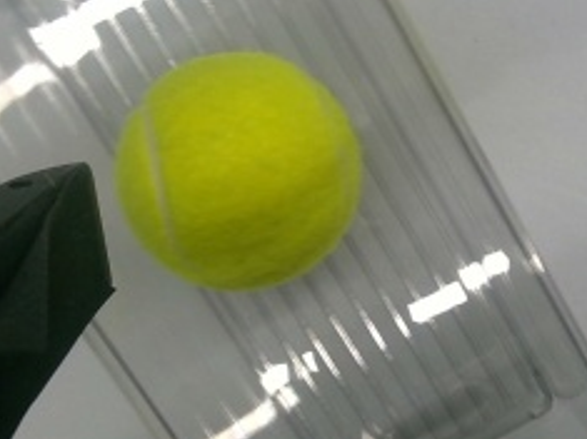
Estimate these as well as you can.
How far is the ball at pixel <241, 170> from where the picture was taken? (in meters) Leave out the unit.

0.121

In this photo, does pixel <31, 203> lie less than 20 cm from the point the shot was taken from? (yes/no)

yes

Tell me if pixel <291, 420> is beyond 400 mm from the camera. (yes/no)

no

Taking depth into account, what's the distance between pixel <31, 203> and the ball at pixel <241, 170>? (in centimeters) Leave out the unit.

5.2

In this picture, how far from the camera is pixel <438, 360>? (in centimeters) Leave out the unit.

20.0

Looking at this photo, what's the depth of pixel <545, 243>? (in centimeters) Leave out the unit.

19.1

